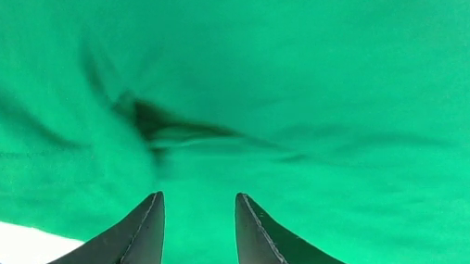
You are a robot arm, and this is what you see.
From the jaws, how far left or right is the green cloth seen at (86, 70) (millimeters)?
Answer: 51 millimeters left
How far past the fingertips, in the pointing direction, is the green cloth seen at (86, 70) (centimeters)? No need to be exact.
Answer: about 5 centimeters
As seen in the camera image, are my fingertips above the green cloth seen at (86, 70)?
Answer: no
